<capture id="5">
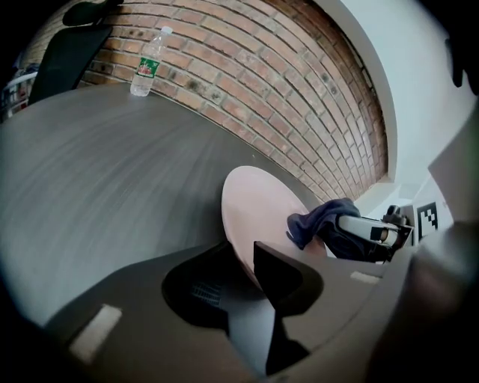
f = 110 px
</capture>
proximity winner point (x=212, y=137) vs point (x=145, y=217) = point (x=145, y=217)
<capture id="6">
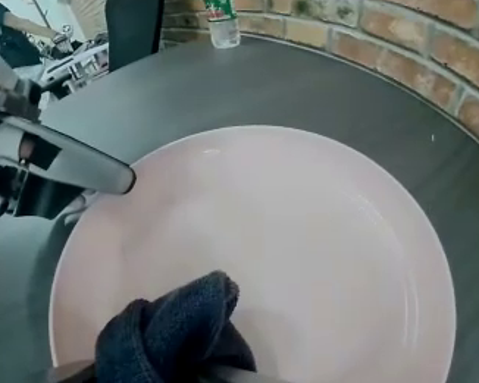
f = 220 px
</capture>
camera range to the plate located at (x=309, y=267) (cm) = 15.1
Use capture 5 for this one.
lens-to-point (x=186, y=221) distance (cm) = 11.6
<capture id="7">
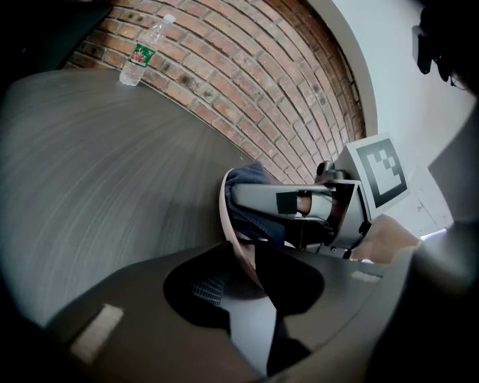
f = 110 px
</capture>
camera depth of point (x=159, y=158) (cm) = 13.2
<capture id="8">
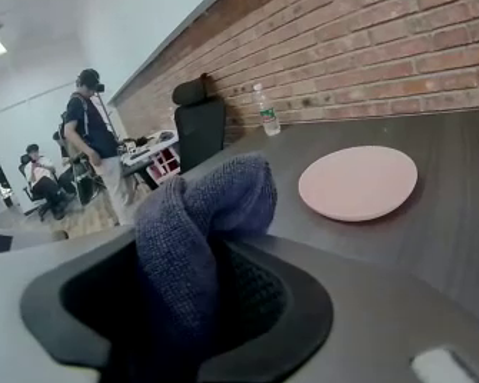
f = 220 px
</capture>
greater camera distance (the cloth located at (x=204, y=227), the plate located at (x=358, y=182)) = plate
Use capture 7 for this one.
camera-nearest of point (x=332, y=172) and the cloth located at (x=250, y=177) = point (x=332, y=172)
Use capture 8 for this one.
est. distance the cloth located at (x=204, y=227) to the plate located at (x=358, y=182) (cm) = 49.2
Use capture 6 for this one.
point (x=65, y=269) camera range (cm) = 11.4
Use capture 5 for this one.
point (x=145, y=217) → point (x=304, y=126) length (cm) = 59.1
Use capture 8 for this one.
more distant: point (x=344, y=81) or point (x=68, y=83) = point (x=68, y=83)
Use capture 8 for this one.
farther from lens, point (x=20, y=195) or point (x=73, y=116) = point (x=20, y=195)
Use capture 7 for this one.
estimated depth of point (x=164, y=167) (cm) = 13.0
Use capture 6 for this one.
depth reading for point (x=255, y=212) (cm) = 18.1
